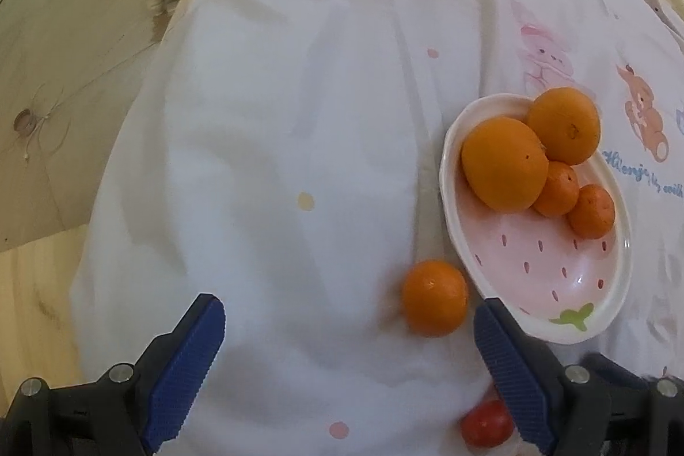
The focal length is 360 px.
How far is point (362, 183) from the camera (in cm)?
20.8
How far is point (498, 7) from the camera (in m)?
0.29
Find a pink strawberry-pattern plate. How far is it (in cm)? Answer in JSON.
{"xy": [610, 296], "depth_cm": 21.7}
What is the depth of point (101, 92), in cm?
71.2
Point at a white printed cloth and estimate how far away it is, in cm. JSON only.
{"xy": [316, 94], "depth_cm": 21.2}
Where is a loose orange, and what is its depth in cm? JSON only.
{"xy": [434, 296], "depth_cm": 17.6}
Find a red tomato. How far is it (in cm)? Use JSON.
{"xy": [486, 422], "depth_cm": 16.7}
